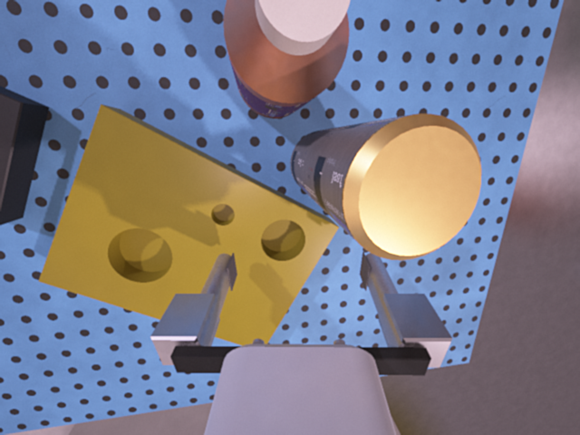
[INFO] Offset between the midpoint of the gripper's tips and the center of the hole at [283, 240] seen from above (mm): 8
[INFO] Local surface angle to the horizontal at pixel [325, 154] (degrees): 90
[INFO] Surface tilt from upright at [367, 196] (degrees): 90
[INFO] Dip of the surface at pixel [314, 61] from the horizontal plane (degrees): 57
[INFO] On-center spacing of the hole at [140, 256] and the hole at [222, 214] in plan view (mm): 71
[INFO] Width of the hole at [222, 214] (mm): 17
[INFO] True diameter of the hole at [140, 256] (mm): 46
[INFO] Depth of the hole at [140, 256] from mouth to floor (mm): 17
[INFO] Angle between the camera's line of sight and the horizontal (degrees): 71
